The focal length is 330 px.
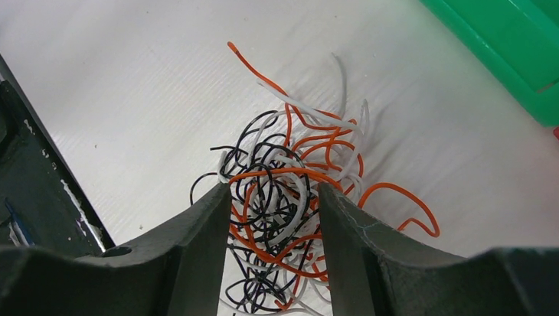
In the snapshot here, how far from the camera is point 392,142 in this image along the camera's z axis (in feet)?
0.613

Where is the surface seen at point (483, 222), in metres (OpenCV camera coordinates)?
(0.106, 0.033, 0.172)

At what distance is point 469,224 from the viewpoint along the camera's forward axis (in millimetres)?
174

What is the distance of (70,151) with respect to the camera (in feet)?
0.877

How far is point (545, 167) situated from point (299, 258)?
13.7 centimetres

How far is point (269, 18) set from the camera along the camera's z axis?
0.212 metres

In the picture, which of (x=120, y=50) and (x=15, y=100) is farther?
(x=15, y=100)

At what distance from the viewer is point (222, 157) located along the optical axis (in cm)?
21.4

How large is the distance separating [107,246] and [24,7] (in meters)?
0.227

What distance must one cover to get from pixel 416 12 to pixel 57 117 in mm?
281

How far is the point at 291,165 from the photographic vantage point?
194 millimetres

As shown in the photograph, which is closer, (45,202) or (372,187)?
(372,187)

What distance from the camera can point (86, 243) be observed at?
259mm

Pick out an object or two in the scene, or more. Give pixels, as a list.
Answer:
- cables [282,189]

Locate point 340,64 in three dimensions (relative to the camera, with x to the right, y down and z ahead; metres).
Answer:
(0.036, -0.056, 0.197)

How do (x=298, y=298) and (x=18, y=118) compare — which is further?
(x=18, y=118)

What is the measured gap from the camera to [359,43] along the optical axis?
19.3 centimetres

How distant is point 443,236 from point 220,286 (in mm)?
125
